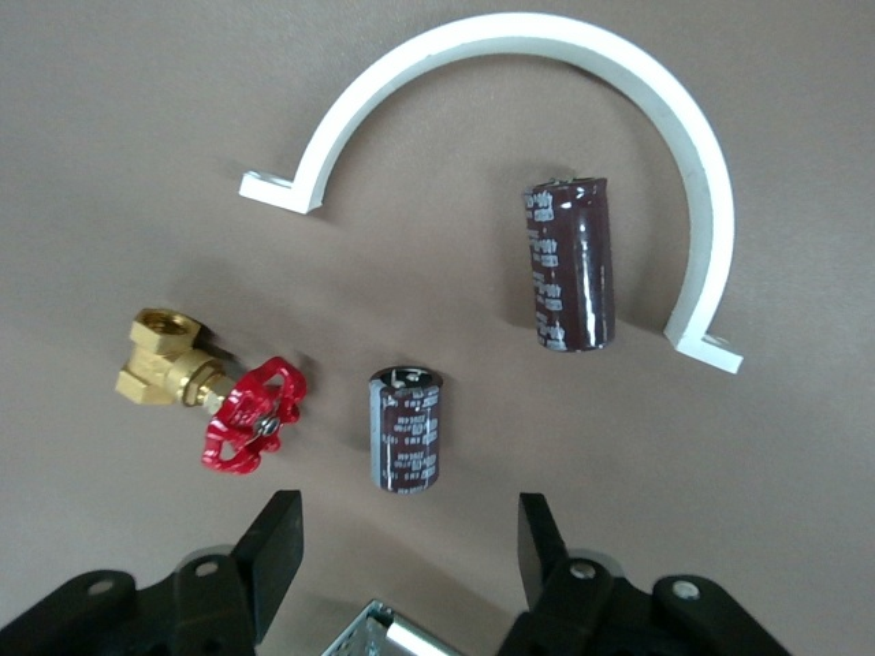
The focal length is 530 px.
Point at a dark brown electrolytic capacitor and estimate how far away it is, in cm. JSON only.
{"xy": [566, 212], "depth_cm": 18.5}
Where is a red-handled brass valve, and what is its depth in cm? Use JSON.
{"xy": [166, 369], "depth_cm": 21.3}
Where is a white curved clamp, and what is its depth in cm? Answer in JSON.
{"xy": [588, 47], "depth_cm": 17.5}
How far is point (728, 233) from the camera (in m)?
0.19
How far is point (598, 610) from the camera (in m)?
0.10
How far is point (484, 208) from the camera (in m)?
0.21
